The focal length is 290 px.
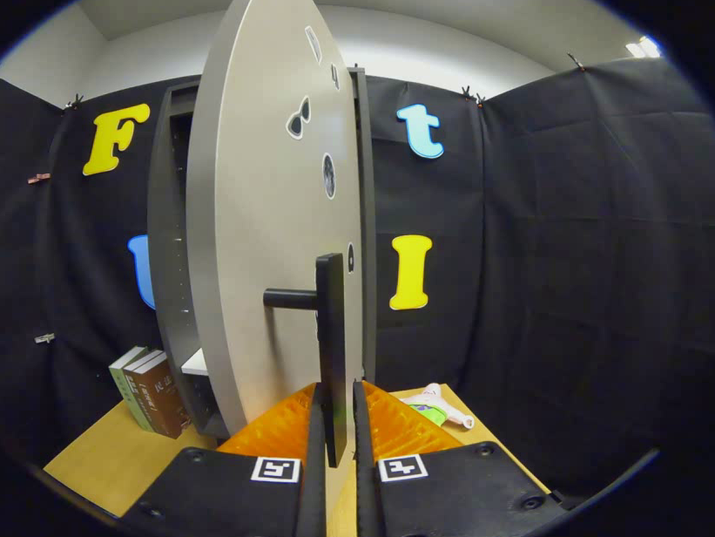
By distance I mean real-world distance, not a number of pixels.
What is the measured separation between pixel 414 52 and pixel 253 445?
5.643ft

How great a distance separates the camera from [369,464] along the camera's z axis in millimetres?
72

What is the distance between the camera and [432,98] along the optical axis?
1.09 metres

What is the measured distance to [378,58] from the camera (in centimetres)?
104.1

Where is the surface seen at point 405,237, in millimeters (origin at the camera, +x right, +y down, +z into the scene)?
(201, -147, 1173)

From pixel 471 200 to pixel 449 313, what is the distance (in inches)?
23.62

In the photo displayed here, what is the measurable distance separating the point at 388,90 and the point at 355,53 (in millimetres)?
328

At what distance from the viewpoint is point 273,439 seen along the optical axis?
0.285ft

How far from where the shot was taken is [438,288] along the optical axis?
1237 millimetres

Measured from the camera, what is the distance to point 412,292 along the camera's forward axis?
1.22 meters

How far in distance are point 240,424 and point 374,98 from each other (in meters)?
1.33

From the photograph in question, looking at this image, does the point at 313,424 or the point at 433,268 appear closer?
the point at 313,424

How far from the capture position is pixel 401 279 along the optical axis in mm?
1205

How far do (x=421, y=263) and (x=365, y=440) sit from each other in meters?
1.15

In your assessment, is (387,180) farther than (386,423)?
Yes

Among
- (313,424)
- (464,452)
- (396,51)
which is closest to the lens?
(464,452)

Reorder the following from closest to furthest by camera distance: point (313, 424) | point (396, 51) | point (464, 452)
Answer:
point (464, 452) → point (313, 424) → point (396, 51)

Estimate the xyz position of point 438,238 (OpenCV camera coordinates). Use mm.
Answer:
(351, -147, 1196)

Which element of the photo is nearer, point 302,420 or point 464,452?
point 464,452

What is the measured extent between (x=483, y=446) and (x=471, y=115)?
147.5cm

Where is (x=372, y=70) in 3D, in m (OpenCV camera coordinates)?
(0.092, -1.079, 1.047)

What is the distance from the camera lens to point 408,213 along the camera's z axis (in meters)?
1.16

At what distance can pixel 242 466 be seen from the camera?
6.0cm
